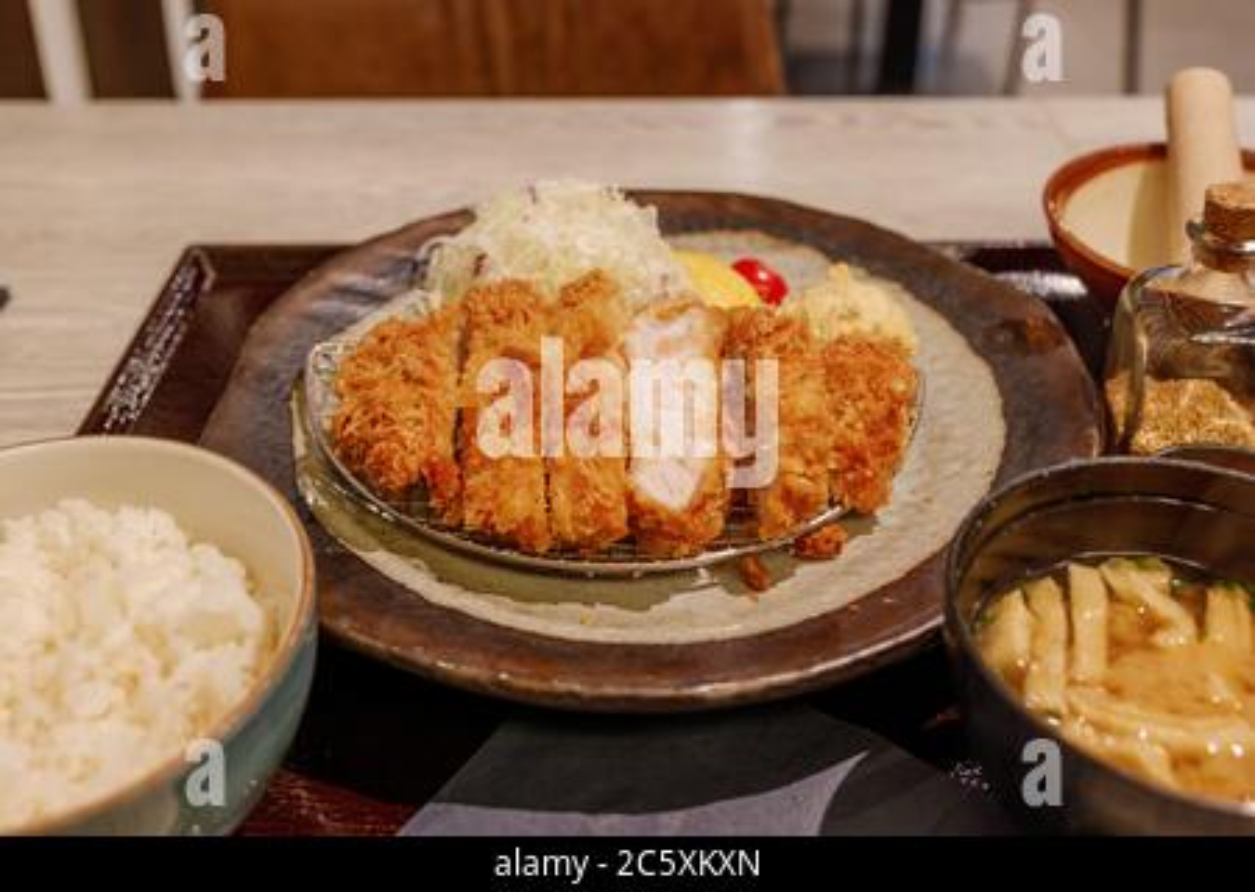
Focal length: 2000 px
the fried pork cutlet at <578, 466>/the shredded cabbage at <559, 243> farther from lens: shredded cabbage
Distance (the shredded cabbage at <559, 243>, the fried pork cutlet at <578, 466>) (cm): 16
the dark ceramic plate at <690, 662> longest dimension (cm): 25
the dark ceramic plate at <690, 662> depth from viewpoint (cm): 54
